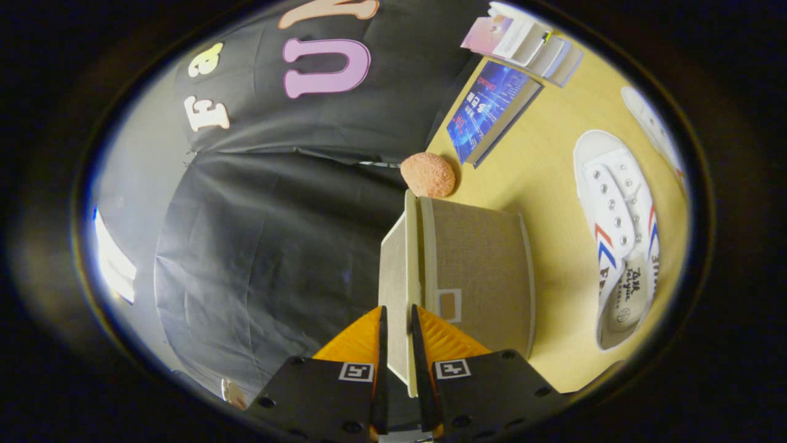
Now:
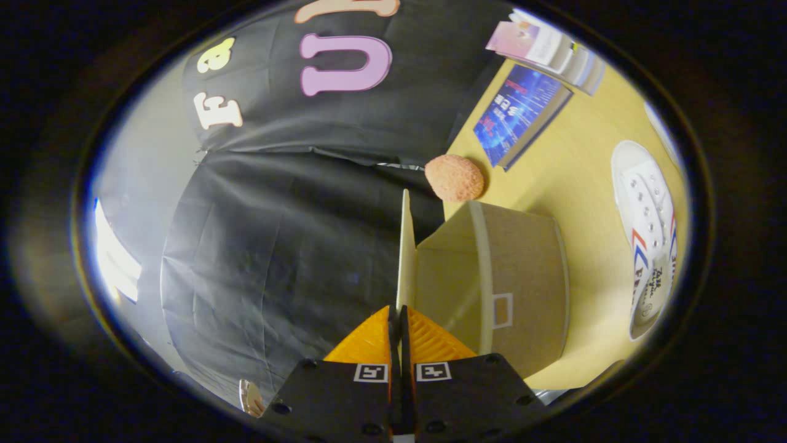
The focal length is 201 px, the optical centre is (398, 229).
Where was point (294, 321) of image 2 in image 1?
[278, 316]
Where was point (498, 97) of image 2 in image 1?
[470, 95]
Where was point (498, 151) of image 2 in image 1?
[467, 148]
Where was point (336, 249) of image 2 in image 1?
[317, 246]
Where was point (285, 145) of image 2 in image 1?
[271, 145]
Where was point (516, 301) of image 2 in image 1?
[465, 297]
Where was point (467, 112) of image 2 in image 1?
[446, 110]
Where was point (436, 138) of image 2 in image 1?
[416, 137]
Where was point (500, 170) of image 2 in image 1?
[469, 167]
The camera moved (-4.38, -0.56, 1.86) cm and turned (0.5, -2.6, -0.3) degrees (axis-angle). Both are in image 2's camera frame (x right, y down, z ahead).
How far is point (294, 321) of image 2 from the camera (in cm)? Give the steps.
Same point in image 1: (278, 316)
Lens distortion: too large to triangulate
Depth ≈ 55.9 cm
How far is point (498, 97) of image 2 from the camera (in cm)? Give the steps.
Same point in image 1: (470, 95)
Lens distortion: too large to triangulate
Depth ≈ 32.0 cm
